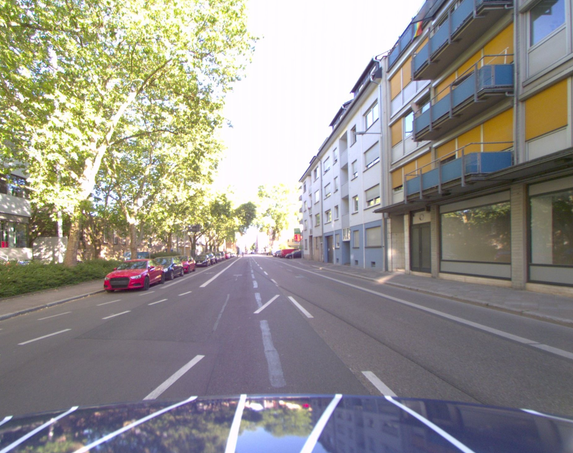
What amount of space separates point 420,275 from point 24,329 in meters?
16.2

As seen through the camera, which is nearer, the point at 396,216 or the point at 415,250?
the point at 415,250

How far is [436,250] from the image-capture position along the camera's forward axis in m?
14.1

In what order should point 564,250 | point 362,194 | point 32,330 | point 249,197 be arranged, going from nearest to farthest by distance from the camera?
point 32,330
point 564,250
point 362,194
point 249,197

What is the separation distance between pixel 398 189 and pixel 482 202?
21.5 ft

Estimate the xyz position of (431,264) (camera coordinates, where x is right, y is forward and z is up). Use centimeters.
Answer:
(672, 1456, -189)

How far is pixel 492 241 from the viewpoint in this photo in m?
14.4

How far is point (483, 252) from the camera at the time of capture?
1427 centimetres

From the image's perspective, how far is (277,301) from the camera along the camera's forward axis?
30.1 ft

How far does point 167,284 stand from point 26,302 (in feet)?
21.4

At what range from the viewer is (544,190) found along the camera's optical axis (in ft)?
31.9

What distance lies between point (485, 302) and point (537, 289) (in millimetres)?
1916

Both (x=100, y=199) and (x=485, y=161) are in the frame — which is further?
(x=100, y=199)

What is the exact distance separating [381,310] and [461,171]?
588 cm

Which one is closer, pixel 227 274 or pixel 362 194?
pixel 227 274

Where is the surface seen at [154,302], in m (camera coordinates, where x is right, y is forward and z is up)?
(-4.69, 9.14, -2.68)

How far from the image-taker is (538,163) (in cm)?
873

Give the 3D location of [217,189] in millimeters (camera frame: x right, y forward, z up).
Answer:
(-8016, 31538, 4075)

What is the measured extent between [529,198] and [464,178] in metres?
1.81

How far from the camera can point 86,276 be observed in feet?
43.7

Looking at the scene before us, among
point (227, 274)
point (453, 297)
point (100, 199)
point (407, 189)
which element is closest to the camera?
point (453, 297)

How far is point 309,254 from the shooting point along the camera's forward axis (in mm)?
41230

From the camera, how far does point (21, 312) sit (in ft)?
23.8
